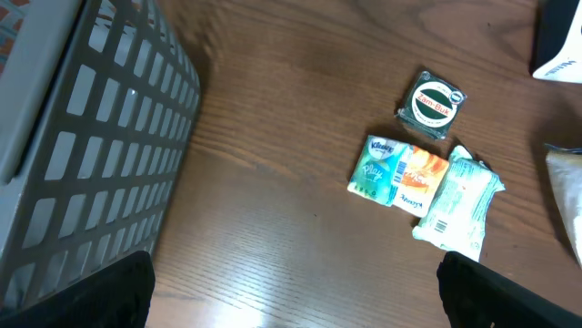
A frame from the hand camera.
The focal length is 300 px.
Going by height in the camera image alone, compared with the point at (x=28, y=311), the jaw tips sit higher.
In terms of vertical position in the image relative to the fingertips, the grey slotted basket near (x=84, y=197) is further up.
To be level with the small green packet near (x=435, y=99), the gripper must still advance 28.5 centimeters.
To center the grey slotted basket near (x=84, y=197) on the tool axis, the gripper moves 13.3 centimeters left and 2.9 centimeters down.
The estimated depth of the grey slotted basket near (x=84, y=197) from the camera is 18.7 centimeters.
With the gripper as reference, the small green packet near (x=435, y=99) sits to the right.
